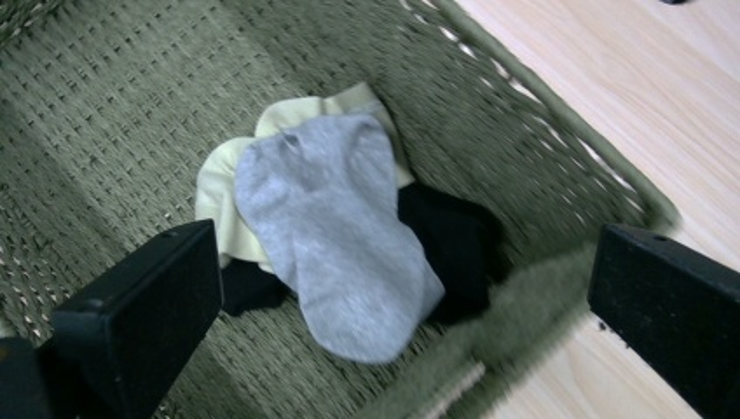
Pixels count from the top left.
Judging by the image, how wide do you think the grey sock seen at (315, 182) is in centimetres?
Approx. 7.7 cm.
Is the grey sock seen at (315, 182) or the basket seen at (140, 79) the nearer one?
The grey sock.
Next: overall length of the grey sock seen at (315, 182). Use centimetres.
Approx. 12.9 cm.
